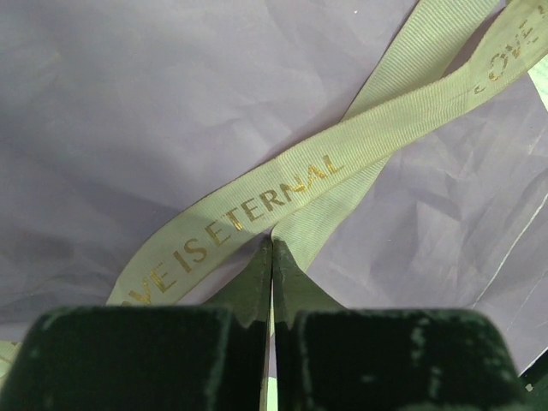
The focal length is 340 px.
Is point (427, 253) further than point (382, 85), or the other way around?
point (427, 253)

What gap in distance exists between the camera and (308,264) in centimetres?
15.5

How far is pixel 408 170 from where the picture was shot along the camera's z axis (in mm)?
143

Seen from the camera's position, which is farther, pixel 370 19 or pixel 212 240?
pixel 212 240

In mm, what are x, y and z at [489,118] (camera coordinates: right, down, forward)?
(92, -36, 142)

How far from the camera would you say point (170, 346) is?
31 mm

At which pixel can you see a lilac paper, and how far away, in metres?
(128, 103), 0.124 metres

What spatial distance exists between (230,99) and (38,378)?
105 millimetres

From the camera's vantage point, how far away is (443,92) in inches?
4.98

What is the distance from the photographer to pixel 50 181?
135 millimetres

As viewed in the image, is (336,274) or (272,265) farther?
(336,274)

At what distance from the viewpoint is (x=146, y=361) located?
0.030 meters

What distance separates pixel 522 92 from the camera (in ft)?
0.456

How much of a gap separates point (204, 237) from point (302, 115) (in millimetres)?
65

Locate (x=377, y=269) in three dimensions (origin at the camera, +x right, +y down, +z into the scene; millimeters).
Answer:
(52, 34, 169)

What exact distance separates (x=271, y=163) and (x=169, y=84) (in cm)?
4.6

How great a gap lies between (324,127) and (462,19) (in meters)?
0.061

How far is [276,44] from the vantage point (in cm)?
11.4
